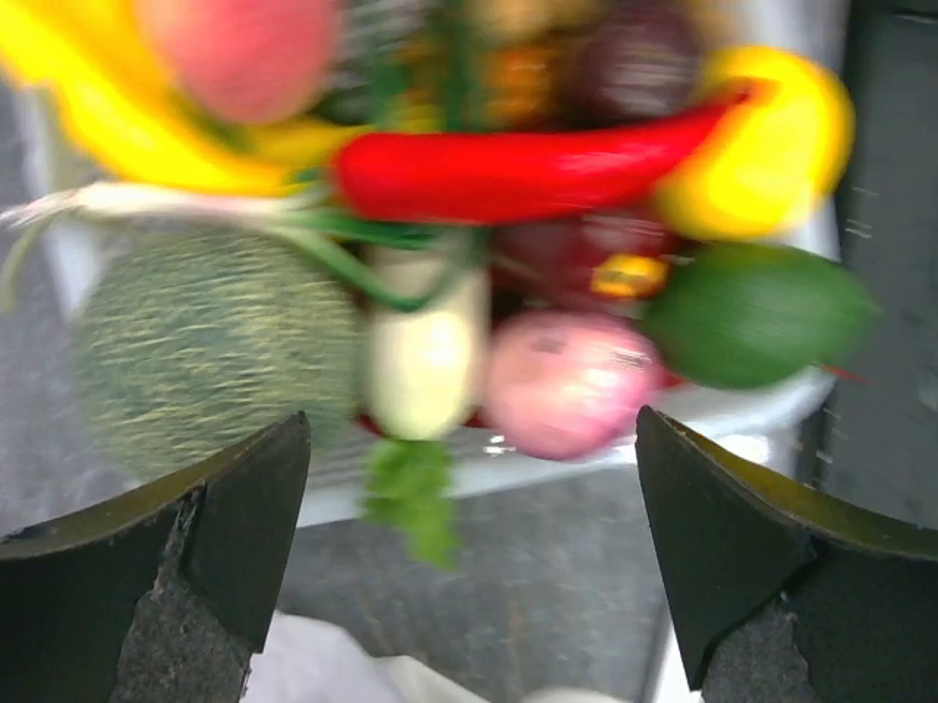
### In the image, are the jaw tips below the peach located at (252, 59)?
yes

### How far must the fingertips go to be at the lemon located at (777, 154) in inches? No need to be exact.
approximately 7 inches

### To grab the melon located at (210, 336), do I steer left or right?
left

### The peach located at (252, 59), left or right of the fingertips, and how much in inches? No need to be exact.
3 inches to the left

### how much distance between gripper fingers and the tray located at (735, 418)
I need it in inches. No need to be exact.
approximately 7 inches

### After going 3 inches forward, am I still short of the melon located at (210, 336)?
no

